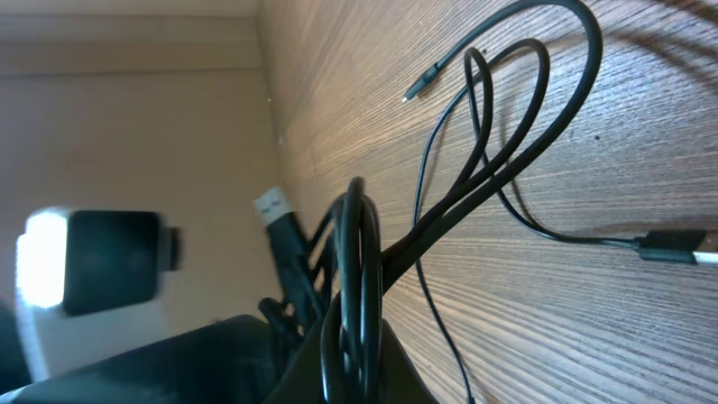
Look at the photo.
[request] At what distance from the camera does the surface at [57, 255] appear?
[reply] 138 mm.
[request] At what distance from the camera does the surface at [112, 64] appear?
[reply] 690 mm.
[request] Do you think the surface at [341, 345] or the surface at [553, 37] is closer to the camera?
[reply] The surface at [341, 345].
